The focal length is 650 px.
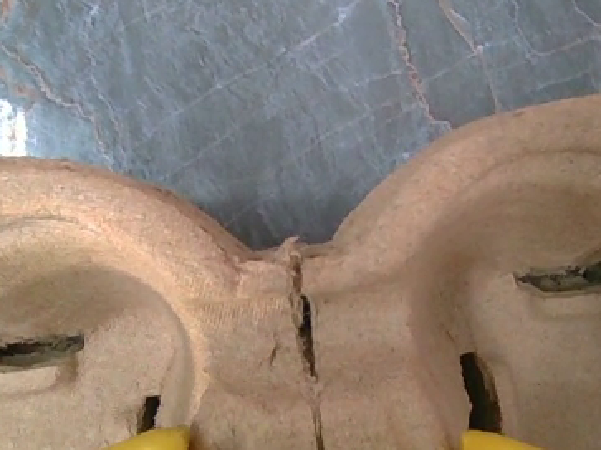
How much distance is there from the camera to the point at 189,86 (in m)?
0.152

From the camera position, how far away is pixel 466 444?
0.085m

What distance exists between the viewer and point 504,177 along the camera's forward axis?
0.284 ft

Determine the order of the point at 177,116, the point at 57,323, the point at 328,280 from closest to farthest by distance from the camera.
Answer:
the point at 328,280
the point at 57,323
the point at 177,116

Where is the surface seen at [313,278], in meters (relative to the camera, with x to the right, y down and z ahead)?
(0.002, 0.007, 0.085)

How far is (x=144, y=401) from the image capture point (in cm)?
11.8

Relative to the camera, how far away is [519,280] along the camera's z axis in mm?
117

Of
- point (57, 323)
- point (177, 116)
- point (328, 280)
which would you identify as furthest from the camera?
point (177, 116)

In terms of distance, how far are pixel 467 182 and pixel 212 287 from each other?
0.119 feet

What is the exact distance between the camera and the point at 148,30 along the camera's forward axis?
0.153 metres

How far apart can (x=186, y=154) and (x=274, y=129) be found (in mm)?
21

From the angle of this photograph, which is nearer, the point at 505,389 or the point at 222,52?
the point at 505,389

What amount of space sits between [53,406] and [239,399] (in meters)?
0.051

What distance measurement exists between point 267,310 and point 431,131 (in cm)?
8.4

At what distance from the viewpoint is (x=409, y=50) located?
0.153 meters

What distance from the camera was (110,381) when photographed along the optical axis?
11.8cm

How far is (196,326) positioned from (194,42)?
0.288ft

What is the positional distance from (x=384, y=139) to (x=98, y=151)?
67 millimetres

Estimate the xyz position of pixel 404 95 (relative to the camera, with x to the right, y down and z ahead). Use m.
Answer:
(0.025, -0.031, 0.153)

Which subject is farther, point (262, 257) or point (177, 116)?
point (177, 116)

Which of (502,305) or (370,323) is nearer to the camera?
(370,323)

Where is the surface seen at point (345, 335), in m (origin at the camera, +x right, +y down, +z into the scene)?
(0.006, 0.014, 0.085)

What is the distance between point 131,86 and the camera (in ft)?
0.499
